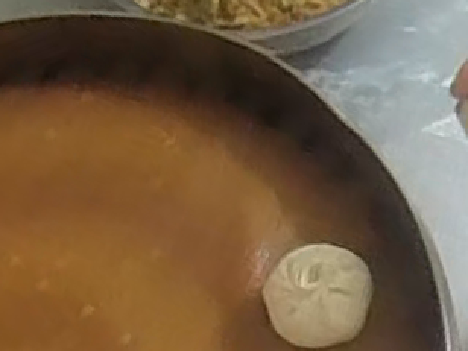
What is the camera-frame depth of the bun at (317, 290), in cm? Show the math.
Opposite edges: (262, 296), (372, 296)
Actual size parallel to the image plane ~ 6.2 cm
Apparent size = 372 - 262 = 110 px
Focal length ~ 890 px
Distance = focal length * actual size / apparent size = 890 * 6.2 / 110 = 50.2 cm
